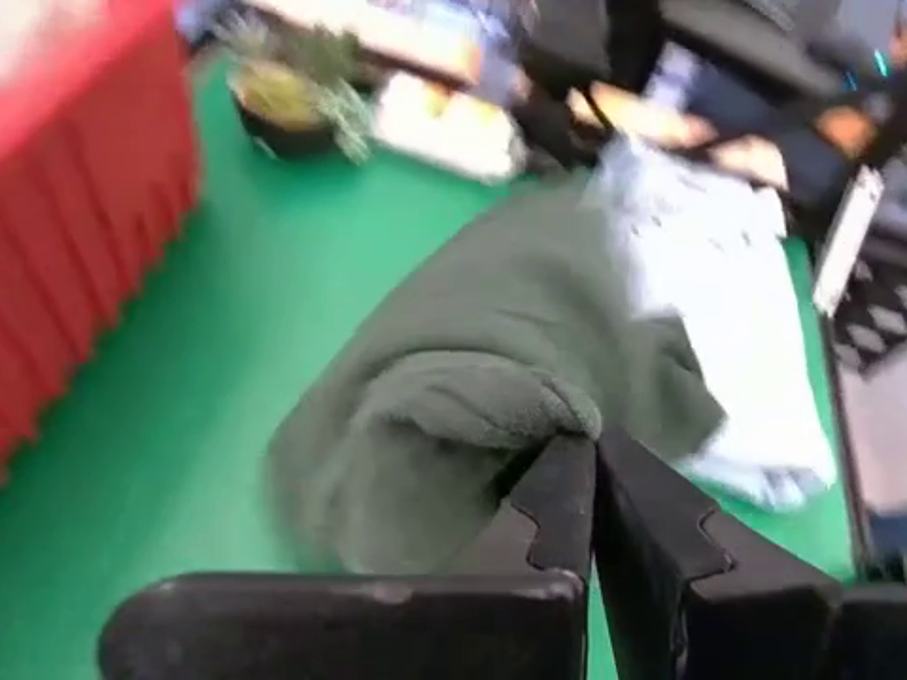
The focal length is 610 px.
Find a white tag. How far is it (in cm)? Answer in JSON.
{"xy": [856, 210], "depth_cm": 67.4}
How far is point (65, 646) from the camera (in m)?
0.346
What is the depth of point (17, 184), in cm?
30.0
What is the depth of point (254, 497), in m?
0.419
